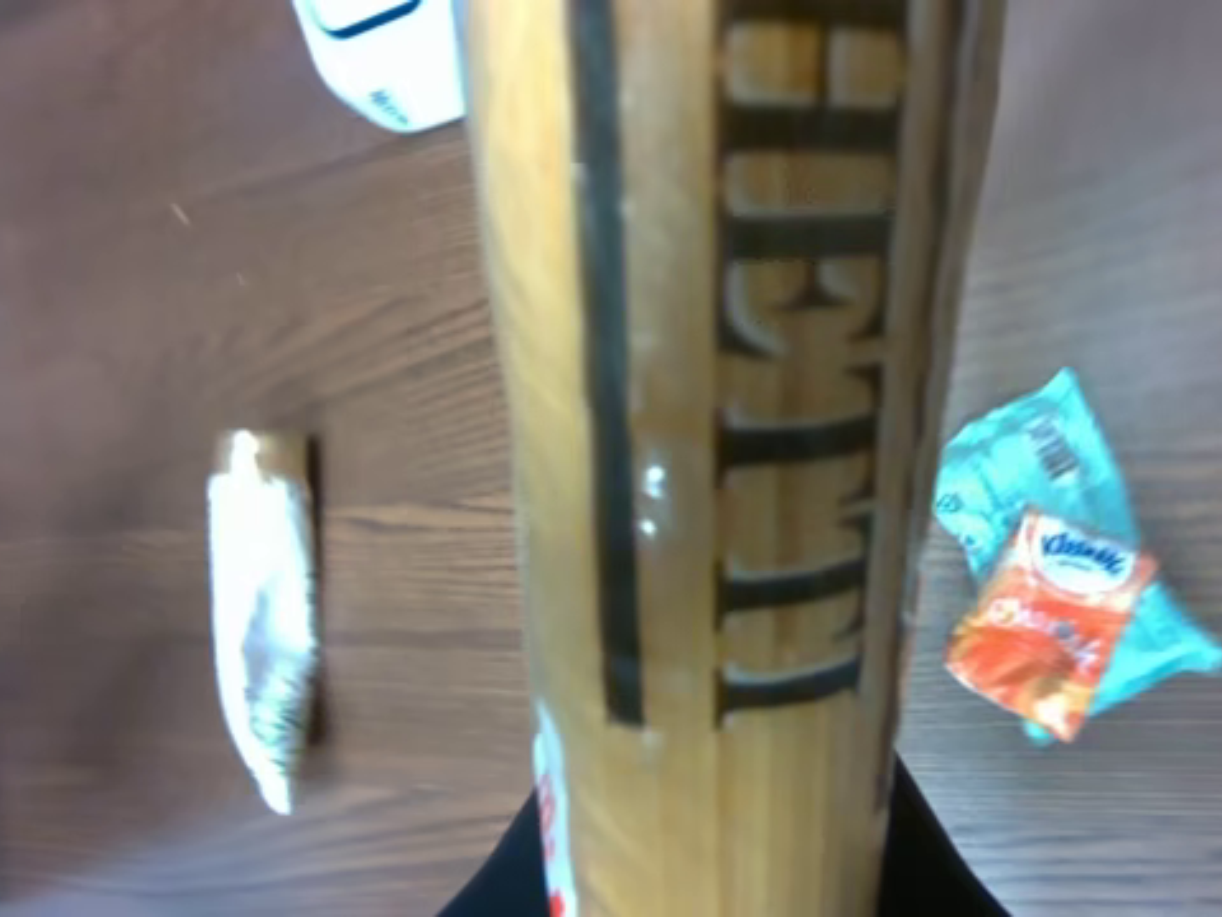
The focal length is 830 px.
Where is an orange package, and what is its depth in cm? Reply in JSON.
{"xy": [1034, 640], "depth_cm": 30.3}
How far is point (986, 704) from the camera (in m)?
0.360
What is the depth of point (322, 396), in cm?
49.6
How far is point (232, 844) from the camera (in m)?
0.521
